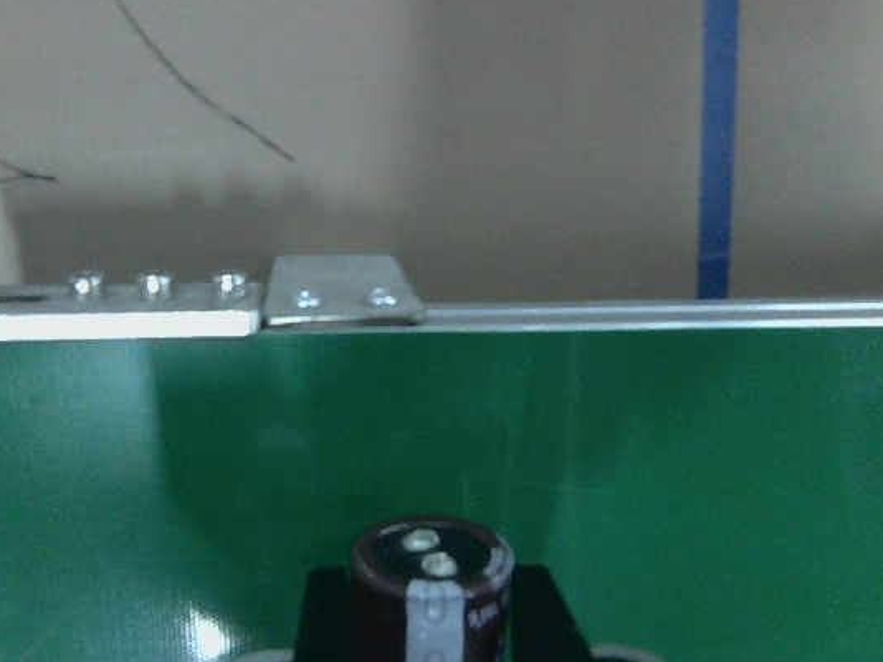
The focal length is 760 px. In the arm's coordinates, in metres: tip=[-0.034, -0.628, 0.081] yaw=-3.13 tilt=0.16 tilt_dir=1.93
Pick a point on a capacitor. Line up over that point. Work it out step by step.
Capacitor: at (417, 575)
Spot straight below the gripper: (427, 613)
Offset right in the image ≈ -0.005 m
Offset up in the image ≈ 0.022 m
Image right, in the arm's axes = (cos(yaw), sin(yaw)) = (cos(-3.13), sin(-3.13)) = (-1.000, -0.012)
Image up, in the arm's axes = (-sin(yaw), cos(yaw)) = (0.012, -1.000)
Move = offset right · image right + offset up · image up = -0.005 · (-1.000, -0.012) + 0.022 · (0.012, -1.000) = (0.005, -0.022) m
New position = tip + move = (-0.034, -0.628) + (0.005, -0.022) = (-0.029, -0.650) m
Distance to move = √(0.005² + (-0.022)²) = 0.023 m
Lined up before the move (within 0.02 m)? 0.023 ≥ 0.02, so no
